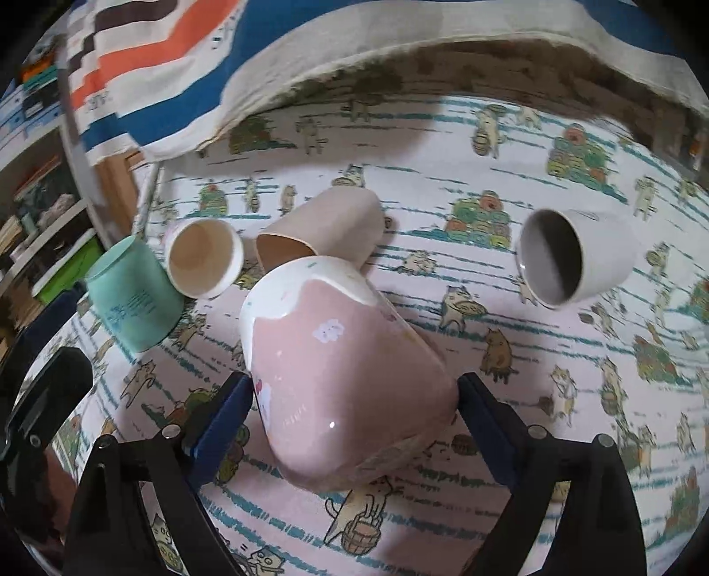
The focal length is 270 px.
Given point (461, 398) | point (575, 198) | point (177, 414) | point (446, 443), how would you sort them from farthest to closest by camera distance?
point (575, 198) > point (177, 414) > point (446, 443) > point (461, 398)

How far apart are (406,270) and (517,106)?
7.85 inches

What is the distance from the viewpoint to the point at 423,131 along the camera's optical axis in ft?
0.74

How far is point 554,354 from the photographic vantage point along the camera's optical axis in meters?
0.16

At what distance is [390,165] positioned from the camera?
0.27m

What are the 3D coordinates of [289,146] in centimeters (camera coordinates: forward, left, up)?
(29.1, 8.0, 18.8)

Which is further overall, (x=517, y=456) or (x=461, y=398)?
(x=461, y=398)

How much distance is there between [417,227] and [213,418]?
0.27 meters

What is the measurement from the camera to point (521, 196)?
0.23 meters

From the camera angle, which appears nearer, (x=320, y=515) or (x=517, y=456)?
(x=517, y=456)

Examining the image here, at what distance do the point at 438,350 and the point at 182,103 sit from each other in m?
0.41

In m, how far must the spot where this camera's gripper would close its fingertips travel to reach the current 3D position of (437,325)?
0.09

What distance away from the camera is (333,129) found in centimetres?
25.8

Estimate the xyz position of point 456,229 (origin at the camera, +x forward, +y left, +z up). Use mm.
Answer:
(272, -109, 75)

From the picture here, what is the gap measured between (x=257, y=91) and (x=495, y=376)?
28.4 cm

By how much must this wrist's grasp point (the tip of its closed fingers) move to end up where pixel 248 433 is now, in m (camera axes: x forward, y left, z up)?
(0.018, 0.068, -0.048)

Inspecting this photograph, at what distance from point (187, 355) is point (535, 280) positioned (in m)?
0.32

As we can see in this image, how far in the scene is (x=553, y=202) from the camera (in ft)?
0.69

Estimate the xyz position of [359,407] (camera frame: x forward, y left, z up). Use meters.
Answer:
(0.079, -0.001, -0.033)

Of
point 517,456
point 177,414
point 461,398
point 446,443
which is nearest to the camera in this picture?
point 517,456

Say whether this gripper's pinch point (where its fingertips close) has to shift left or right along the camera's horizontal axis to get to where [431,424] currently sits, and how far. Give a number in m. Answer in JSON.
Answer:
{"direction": "right", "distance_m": 0.027}

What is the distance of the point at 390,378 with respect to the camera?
0.285 ft

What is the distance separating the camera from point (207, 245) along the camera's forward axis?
242 mm

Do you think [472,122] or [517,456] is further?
[472,122]

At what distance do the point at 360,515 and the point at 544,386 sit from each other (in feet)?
0.46

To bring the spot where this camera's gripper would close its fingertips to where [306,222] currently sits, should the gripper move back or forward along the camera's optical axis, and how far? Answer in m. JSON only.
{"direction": "forward", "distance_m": 0.064}

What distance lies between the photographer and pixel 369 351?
91 millimetres
